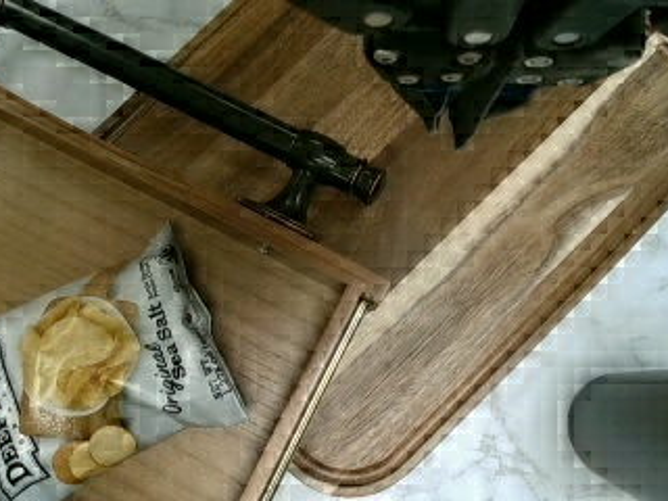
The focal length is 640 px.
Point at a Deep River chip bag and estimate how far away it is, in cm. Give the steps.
Pixel: (82, 376)
Edge pixels: (36, 299), (108, 468)
Apparent size = √((108 - 36)² + (468 - 299)²) = 184 px
Actual size ≈ 10.9 cm
Depth = focal length · actual size / apparent size = 640 · 10.9 / 184 = 37.9 cm
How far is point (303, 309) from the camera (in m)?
0.41
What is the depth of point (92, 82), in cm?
46.7
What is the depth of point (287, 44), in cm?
45.8
